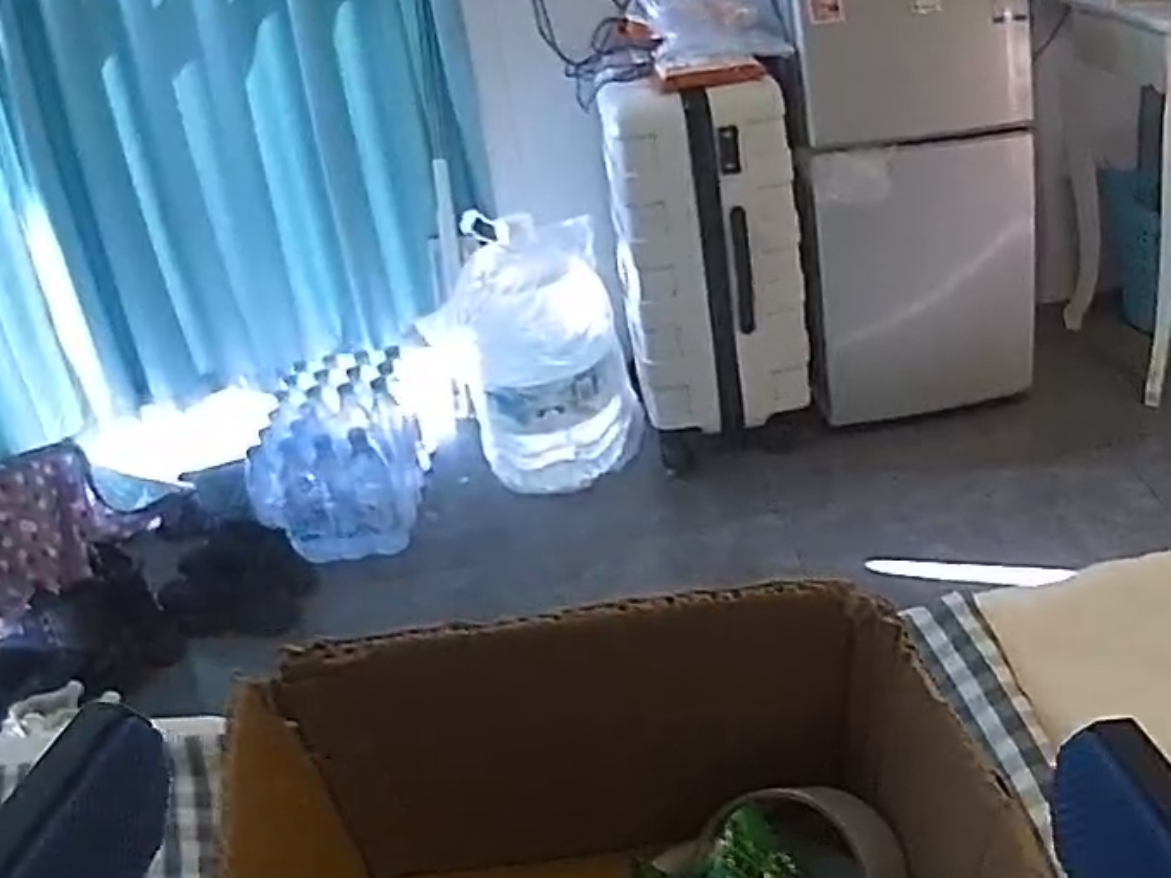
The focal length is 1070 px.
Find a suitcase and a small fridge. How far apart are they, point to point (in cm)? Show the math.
Suitcase: at (697, 166), depth: about 159.6 cm
Small fridge: at (907, 73), depth: about 156.4 cm
Offset across the image: about 36.5 cm
Depth offset = 159.6 - 156.4 = 3.2 cm
Total distance = sqrt(offset across the image^2 + depth offset^2) = sqrt(36.5^2 + 3.2^2) = 36.6 cm
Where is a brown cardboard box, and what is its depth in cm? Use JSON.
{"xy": [438, 804], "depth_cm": 40.3}
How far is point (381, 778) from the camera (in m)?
0.389
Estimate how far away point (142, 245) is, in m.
2.054
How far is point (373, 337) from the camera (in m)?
2.157
